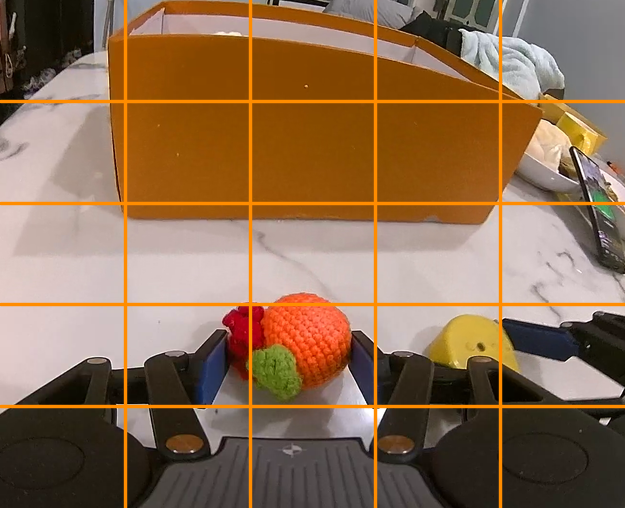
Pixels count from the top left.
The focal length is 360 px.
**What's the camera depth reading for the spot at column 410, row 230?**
The spot at column 410, row 230 sits 26.6 cm from the camera.

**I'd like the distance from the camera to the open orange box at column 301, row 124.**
Along the camera's viewing axis, the open orange box at column 301, row 124 is 19.1 cm out.

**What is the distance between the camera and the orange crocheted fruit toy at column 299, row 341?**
The range from the camera to the orange crocheted fruit toy at column 299, row 341 is 12.8 cm.

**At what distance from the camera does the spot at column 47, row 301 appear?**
From the lens, the spot at column 47, row 301 is about 15.4 cm away.

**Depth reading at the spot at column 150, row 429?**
The spot at column 150, row 429 sits 12.7 cm from the camera.

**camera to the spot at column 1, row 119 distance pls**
The photo places the spot at column 1, row 119 at a depth of 155.5 cm.

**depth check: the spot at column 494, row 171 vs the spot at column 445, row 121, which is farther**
Of the spot at column 494, row 171 and the spot at column 445, row 121, the one sitting further away is the spot at column 494, row 171.

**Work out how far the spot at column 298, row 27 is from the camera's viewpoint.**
The photo places the spot at column 298, row 27 at a depth of 32.6 cm.

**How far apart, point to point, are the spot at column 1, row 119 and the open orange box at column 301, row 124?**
A string stretched from the spot at column 1, row 119 to the open orange box at column 301, row 124 would measure 256.2 cm.

